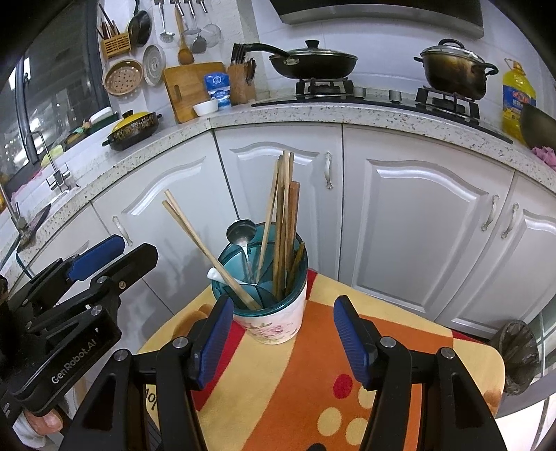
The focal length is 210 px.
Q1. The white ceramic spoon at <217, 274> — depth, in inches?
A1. Measured from the camera, the white ceramic spoon at <217, 274> is 9.6 inches away.

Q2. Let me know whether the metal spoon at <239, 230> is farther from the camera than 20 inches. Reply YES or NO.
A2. NO

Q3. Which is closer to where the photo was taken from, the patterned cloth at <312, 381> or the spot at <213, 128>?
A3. Of the two, the patterned cloth at <312, 381> and the spot at <213, 128>, the one nearest the camera is the patterned cloth at <312, 381>.

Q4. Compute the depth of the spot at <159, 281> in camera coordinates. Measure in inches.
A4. From the lens, the spot at <159, 281> is about 25.0 inches away.

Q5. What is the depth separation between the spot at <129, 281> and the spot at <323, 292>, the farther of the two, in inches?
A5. In this image, the spot at <323, 292> is behind the spot at <129, 281> by roughly 9.9 inches.

